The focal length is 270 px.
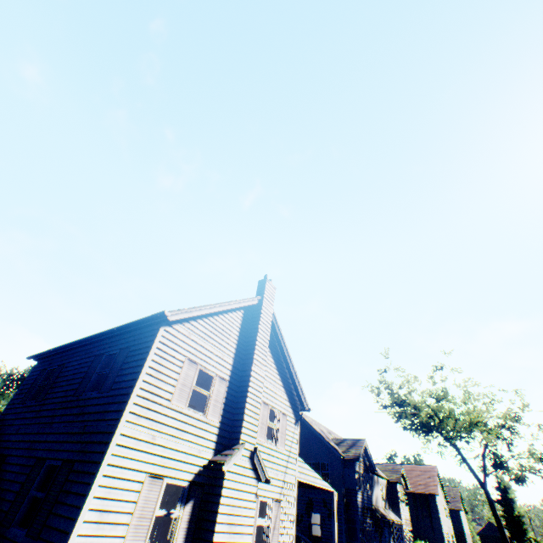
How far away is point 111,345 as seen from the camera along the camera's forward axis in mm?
10844

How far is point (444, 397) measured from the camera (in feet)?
94.2

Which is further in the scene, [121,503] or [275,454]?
[275,454]

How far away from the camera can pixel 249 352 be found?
12867 mm

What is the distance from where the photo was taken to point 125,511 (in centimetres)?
710

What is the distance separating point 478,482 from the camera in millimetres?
28203

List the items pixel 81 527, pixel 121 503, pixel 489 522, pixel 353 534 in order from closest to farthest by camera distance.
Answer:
pixel 81 527
pixel 121 503
pixel 353 534
pixel 489 522

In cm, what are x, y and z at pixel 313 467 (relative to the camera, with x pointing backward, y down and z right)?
(-4384, 3172, 678)

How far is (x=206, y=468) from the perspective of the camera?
930 cm

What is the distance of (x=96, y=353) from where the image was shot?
11180 millimetres

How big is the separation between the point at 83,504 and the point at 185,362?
4.33 metres

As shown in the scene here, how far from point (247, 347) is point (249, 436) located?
3.74 meters

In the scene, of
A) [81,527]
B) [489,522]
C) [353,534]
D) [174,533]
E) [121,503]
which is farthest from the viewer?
[489,522]

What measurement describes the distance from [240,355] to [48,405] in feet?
25.3

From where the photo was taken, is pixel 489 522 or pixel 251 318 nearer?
pixel 251 318

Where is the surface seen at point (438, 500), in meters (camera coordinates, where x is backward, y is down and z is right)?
(-42.12, 35.48, 25.87)

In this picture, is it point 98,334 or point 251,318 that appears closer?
point 98,334

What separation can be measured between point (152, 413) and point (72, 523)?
8.95 ft

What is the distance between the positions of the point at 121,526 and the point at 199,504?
266cm

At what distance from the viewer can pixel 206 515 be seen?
884cm

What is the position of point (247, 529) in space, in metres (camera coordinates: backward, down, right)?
(-9.45, 8.97, -0.84)

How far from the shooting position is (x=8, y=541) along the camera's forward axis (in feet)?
23.4

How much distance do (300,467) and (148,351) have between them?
423 inches
